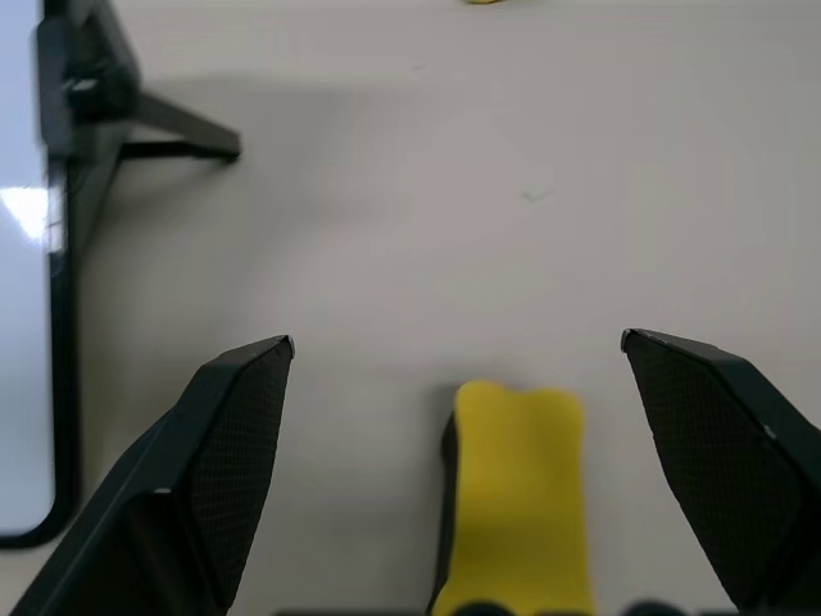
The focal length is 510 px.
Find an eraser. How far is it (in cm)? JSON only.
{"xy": [516, 494], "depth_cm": 12.0}
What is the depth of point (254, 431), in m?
0.08
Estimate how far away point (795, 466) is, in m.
0.06
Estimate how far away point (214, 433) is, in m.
0.07
